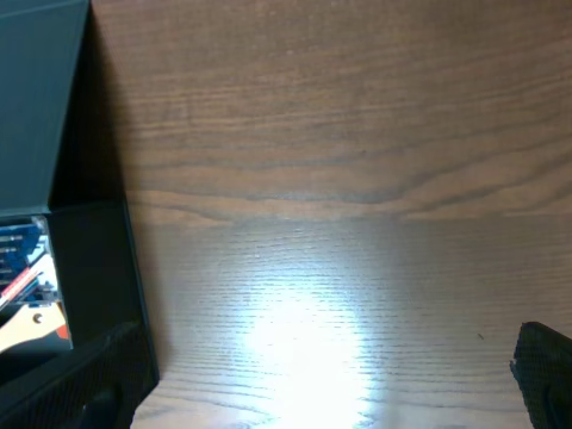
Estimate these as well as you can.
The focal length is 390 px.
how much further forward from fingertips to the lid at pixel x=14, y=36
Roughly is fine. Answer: 28 centimetres along the approach axis.
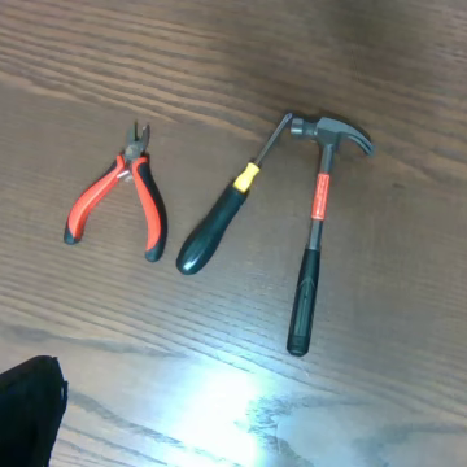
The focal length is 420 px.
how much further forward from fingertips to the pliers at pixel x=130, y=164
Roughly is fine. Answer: 26 centimetres along the approach axis.
